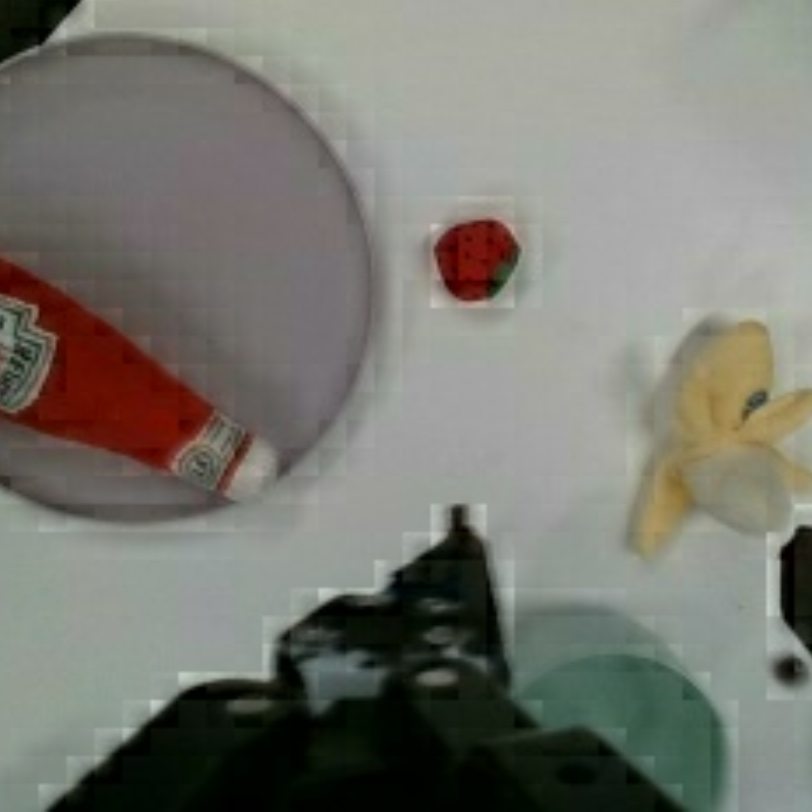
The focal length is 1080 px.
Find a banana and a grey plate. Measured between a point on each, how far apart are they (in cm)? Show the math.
Banana: at (722, 435), depth ~ 56.6 cm
Grey plate: at (201, 166), depth ~ 57.9 cm
Offset across the image ~ 31.2 cm
Depth offset = 57.9 - 56.6 = 1.3 cm
Total distance = sqrt(offset across the image**2 + depth offset**2) = sqrt(31.2**2 + 1.3**2) = 31.2 cm
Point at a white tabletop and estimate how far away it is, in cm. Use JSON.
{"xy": [652, 145], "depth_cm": 58.1}
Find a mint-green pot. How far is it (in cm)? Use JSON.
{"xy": [614, 715], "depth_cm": 56.9}
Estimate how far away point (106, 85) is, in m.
0.576
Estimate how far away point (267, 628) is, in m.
0.571
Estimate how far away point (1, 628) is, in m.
0.570
